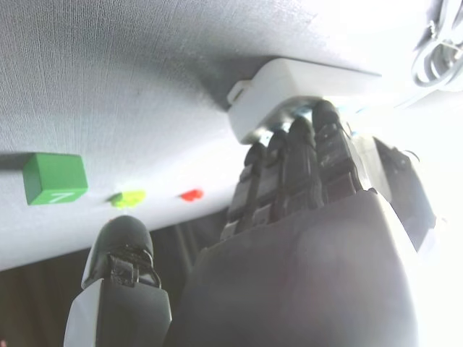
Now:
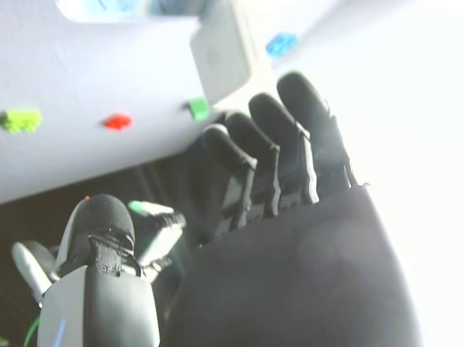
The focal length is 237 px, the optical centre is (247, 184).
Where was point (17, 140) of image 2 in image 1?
[109, 211]
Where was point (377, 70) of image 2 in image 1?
[426, 161]
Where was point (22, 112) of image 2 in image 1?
[132, 193]
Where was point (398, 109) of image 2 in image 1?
[447, 198]
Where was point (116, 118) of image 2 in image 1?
[193, 192]
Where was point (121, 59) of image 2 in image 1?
[228, 155]
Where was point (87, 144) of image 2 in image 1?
[155, 211]
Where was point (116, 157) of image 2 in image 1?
[167, 218]
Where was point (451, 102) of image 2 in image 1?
out of view
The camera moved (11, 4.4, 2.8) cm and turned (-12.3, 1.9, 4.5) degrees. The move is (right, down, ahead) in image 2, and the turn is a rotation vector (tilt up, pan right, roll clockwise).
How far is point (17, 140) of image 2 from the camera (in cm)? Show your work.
Match in image 1: (109, 211)
Lens distortion: too large to triangulate
Estimated depth ≈ 33.7 cm
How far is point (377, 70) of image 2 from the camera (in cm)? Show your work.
Match in image 1: (426, 161)
Lens distortion: small
With the camera's turn undone = (426, 161) rotated by (12.3, -1.9, -4.5) degrees = (418, 95)
Parallax in x = 418 − 377 = 41 px
Pixels from centre = 418 − 247 = 171 px
Depth = (focal length × move right − pixels from centre × move ahead) ÷ parallax = (237 × 11 − 171 × 2.8) ÷ 41 = (2607 − 478.8) ÷ 41 = 2128.2 ÷ 41 = 51.9 cm
